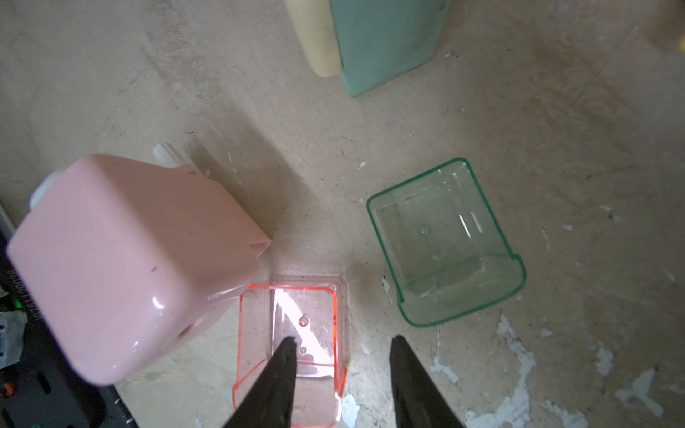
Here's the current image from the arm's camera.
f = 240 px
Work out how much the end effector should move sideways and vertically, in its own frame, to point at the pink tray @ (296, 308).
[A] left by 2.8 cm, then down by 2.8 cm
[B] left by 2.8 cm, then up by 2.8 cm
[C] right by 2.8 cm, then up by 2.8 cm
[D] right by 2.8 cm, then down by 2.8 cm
[A] left by 2.8 cm, then down by 2.8 cm
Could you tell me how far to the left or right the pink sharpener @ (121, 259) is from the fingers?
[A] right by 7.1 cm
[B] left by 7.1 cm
[B] left by 7.1 cm
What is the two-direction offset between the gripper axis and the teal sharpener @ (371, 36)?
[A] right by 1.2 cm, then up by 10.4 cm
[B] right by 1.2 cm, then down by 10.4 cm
[A] right by 1.2 cm, then up by 10.4 cm
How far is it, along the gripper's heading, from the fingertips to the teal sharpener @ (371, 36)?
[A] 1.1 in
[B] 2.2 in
[B] 2.2 in
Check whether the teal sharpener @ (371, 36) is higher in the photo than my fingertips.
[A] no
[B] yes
[B] yes
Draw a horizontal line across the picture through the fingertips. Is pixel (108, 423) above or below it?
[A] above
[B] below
[B] below
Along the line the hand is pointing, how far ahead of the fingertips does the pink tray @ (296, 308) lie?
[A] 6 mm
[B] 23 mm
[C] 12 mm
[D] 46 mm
[D] 46 mm
